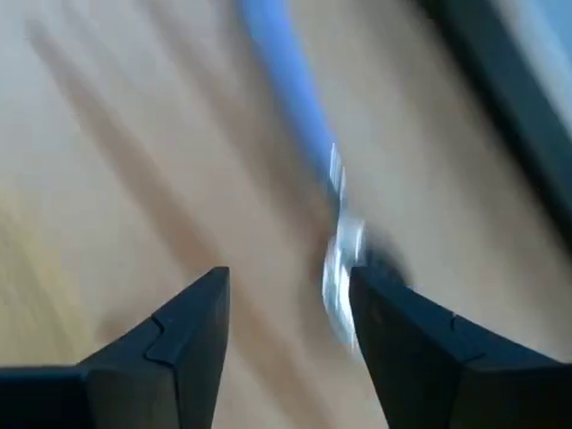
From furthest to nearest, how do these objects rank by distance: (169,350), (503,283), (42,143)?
1. (503,283)
2. (42,143)
3. (169,350)

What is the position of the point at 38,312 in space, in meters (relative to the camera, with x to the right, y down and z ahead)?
(-0.093, 0.037, 0.138)

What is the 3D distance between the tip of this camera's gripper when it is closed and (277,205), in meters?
0.048

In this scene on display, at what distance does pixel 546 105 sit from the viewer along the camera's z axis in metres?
0.155

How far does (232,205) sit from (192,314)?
78 millimetres

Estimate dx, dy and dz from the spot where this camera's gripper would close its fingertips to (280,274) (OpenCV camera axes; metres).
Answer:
(-0.005, 0.004, 0.042)

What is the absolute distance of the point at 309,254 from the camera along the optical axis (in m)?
0.153

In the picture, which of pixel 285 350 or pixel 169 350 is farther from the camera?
pixel 285 350

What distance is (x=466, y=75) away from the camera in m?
0.161

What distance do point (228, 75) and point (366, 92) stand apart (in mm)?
55

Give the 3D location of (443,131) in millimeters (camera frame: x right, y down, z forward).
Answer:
(64, -33, 161)

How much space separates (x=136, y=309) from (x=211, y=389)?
2.92 inches

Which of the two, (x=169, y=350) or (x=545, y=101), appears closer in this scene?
(x=169, y=350)

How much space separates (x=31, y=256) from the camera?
5.40 inches

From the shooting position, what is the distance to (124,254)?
0.467 feet

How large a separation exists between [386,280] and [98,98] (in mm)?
122

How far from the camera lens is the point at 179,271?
14.5cm

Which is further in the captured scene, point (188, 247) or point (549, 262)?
point (549, 262)

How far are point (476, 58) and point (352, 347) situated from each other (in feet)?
0.406

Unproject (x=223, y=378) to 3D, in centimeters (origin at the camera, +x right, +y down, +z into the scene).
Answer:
(-2.5, 6.4, 14.8)

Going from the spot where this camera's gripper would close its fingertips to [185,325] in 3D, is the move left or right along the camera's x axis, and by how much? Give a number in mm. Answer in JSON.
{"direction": "left", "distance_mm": 21}

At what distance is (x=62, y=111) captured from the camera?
0.456ft

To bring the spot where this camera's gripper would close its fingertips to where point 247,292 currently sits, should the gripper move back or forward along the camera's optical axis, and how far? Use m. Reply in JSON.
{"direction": "forward", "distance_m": 0.040}

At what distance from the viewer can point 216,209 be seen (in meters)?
0.147

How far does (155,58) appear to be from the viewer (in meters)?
0.144

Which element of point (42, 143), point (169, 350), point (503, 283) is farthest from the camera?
point (503, 283)

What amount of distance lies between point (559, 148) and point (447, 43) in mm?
60
